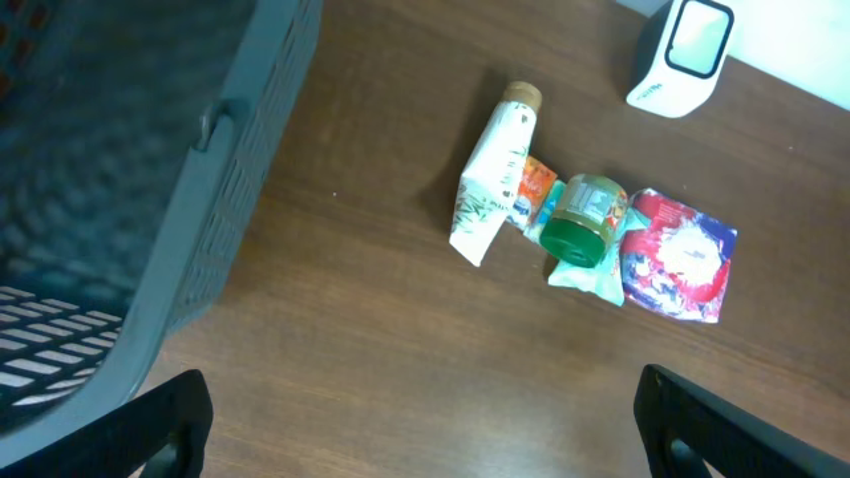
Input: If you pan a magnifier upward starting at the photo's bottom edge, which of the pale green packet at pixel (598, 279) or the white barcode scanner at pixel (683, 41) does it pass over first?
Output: The pale green packet.
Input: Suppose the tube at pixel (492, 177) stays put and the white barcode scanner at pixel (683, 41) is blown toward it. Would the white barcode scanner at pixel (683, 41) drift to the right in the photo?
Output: No.
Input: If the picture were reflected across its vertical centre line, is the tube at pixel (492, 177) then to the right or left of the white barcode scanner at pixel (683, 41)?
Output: Right.
